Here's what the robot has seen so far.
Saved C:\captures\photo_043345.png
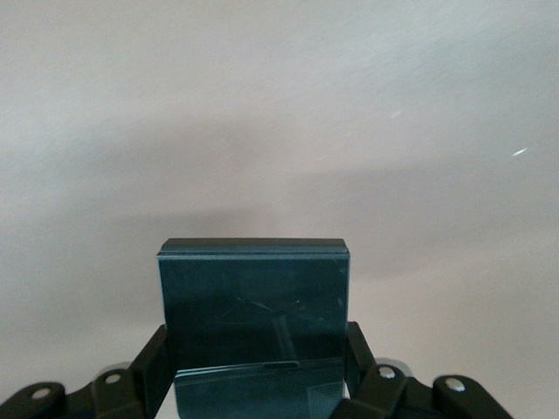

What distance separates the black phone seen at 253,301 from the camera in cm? 14.1 cm
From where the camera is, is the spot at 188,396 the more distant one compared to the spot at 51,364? no
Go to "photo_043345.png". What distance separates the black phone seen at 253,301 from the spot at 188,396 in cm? 5.4 cm
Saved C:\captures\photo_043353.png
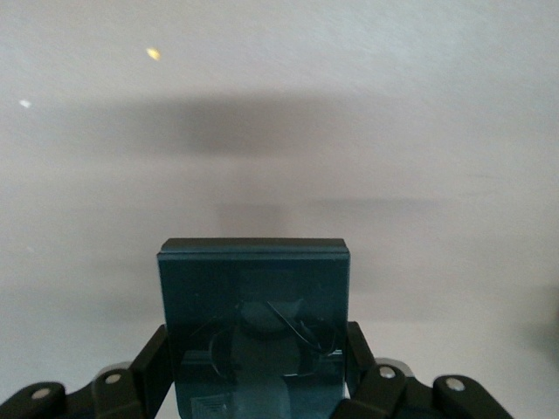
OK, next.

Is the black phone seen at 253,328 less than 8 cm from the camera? no
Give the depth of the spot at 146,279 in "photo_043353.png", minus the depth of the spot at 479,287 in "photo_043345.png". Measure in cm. -4.6 cm
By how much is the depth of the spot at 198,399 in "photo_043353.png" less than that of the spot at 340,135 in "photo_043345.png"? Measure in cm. 8.3 cm
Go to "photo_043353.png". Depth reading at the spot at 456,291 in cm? 21.9 cm
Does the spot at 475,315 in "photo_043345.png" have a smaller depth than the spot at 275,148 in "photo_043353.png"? no
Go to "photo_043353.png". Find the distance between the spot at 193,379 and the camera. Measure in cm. 14.8 cm
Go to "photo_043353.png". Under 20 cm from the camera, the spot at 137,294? no
